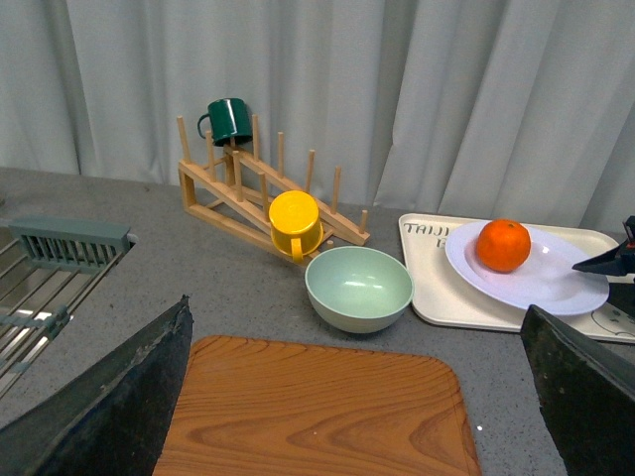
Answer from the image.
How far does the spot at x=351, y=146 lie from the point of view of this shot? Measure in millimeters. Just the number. 709
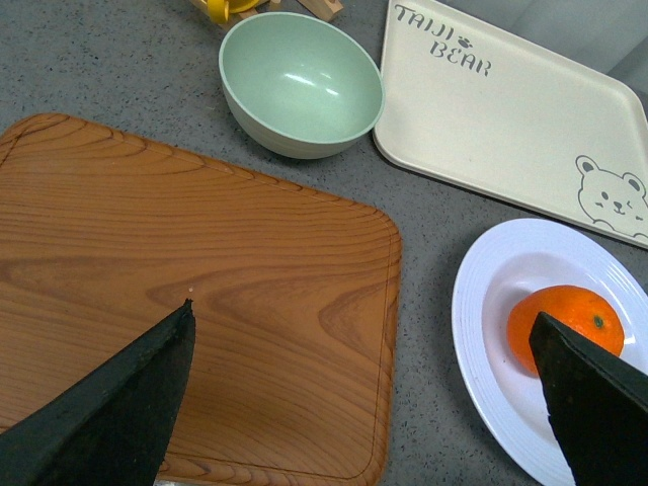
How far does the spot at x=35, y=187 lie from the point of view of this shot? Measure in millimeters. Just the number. 264
